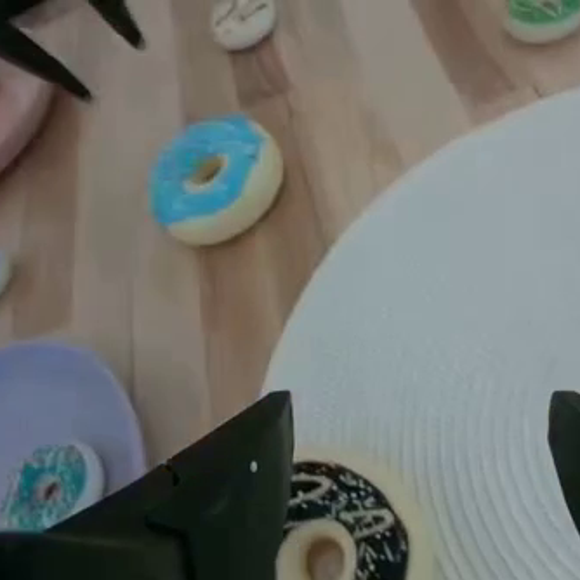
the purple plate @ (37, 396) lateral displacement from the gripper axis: left 192mm
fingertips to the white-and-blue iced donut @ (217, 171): 259mm
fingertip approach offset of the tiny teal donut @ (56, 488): 124mm
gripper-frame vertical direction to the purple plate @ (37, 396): down
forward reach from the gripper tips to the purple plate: 178mm
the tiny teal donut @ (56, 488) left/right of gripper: left
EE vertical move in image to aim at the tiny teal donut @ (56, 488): down
